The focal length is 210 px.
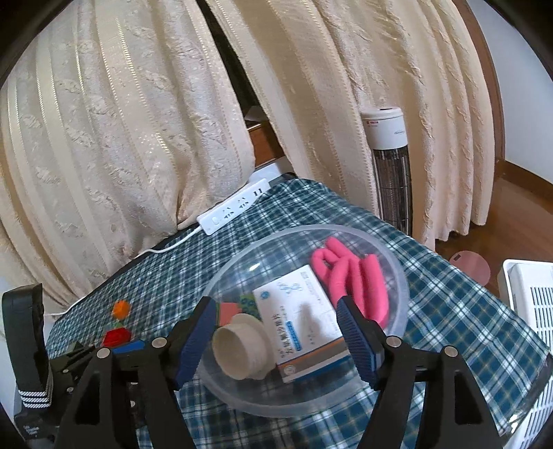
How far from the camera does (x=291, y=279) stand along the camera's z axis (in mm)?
208

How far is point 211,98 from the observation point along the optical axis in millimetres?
330

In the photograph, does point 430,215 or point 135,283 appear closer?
point 135,283

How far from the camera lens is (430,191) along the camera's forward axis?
0.636 m

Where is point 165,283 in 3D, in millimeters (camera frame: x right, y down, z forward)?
(-221, 80, 374)

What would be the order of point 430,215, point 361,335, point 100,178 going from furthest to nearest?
point 430,215 > point 100,178 > point 361,335

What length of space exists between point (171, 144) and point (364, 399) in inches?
22.65

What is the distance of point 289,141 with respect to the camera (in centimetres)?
50.2

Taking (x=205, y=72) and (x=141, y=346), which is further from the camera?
(x=205, y=72)

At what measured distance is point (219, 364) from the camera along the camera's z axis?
0.552ft

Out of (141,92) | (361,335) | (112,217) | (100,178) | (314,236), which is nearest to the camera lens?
(361,335)

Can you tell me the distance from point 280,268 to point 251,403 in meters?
0.184

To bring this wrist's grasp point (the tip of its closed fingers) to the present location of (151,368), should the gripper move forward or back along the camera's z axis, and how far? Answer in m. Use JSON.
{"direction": "back", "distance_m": 0.073}

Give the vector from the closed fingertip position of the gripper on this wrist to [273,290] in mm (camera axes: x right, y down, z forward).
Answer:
(-5, 11, 77)

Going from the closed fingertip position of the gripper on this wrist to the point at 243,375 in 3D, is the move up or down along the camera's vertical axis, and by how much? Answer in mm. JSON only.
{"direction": "down", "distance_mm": 72}

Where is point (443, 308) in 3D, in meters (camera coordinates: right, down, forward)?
(0.152, 0.061, 0.146)

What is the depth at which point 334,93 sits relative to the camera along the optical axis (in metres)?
0.359

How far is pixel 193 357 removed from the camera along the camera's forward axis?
2.96 inches

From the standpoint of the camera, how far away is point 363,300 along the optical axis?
171 mm

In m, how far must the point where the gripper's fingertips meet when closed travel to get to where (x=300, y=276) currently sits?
0.081

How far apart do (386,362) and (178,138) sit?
0.560 meters

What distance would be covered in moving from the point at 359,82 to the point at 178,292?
2.108ft

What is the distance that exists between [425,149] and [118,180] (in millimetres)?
897

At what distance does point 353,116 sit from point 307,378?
1.537 feet

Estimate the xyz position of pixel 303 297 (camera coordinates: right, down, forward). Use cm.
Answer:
(2.3, 5.0, 19.1)

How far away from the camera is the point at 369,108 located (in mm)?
435

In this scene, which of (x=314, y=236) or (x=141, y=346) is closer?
(x=141, y=346)
